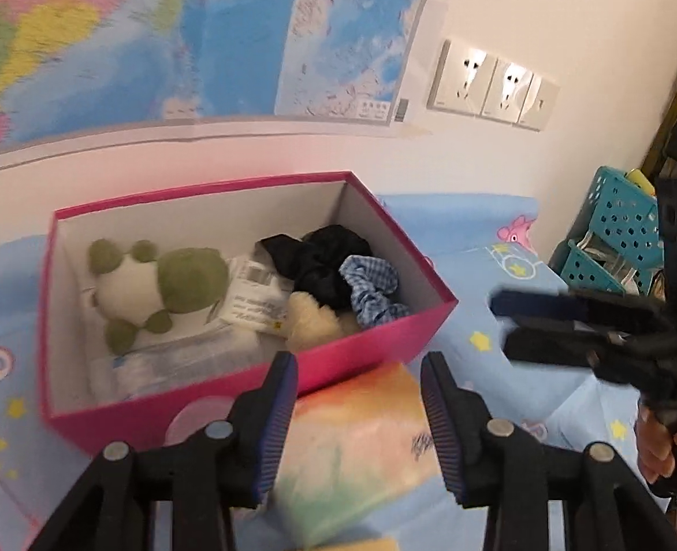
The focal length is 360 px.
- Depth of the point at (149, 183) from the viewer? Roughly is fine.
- ~12 in
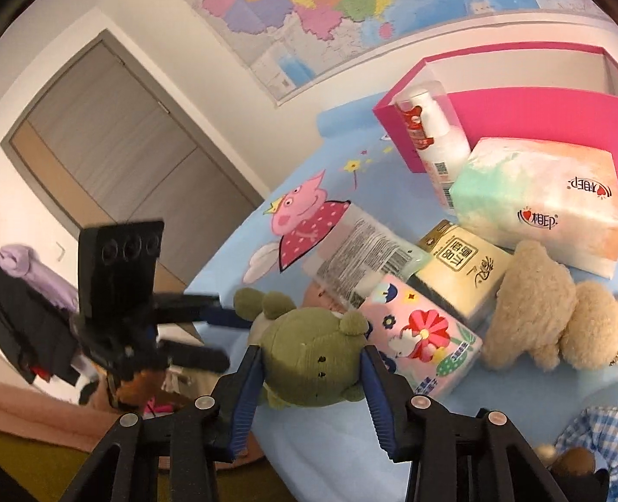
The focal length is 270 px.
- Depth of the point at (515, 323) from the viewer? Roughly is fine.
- ~4 in
